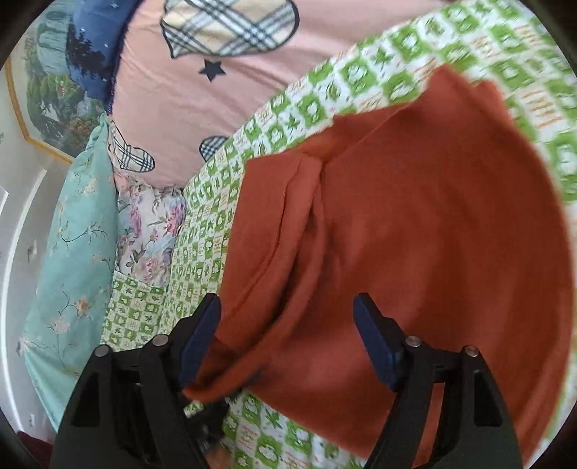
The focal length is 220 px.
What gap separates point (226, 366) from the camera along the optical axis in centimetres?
16.3

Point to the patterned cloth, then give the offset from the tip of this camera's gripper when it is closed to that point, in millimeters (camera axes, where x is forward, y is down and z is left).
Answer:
(325, 90), offset (104, -223, -48)

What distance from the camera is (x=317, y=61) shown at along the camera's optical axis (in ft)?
0.75

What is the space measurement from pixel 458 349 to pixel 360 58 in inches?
11.45

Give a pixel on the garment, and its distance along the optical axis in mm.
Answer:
[415,235], 138 mm

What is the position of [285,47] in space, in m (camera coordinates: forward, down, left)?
(0.214, -0.253, 0.001)

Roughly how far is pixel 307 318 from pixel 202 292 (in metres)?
0.28

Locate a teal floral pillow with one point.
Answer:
(72,253)

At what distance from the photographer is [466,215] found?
107 mm

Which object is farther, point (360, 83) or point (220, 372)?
point (360, 83)

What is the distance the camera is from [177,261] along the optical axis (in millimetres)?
601

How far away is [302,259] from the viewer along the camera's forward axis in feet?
0.67

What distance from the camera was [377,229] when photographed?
0.16 metres

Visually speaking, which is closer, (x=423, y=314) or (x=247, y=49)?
(x=423, y=314)

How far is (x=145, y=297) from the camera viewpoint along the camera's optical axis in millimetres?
600

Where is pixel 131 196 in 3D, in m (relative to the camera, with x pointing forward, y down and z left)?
(0.631, -0.147, 0.540)

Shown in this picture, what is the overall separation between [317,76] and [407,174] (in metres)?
0.19

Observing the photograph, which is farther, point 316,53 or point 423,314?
point 316,53

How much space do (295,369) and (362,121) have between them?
239mm

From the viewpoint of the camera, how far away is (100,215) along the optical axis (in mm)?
527
